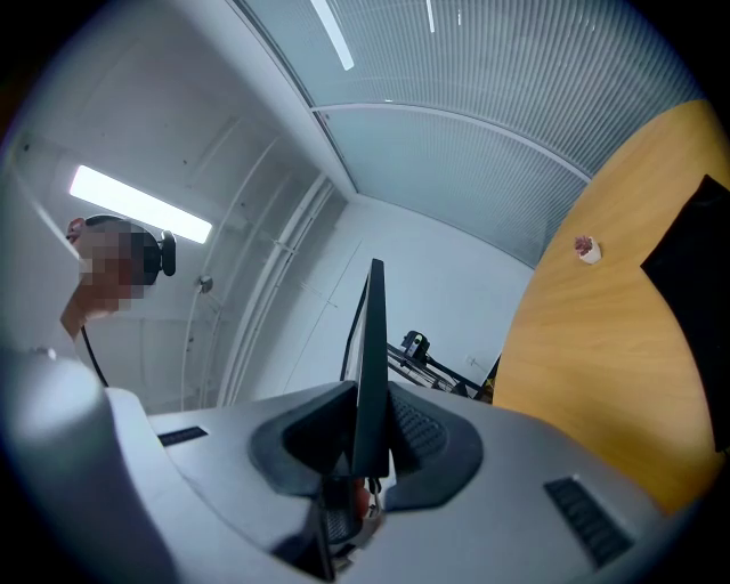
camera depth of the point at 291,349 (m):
2.3
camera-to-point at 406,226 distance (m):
2.0
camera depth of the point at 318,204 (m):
1.9
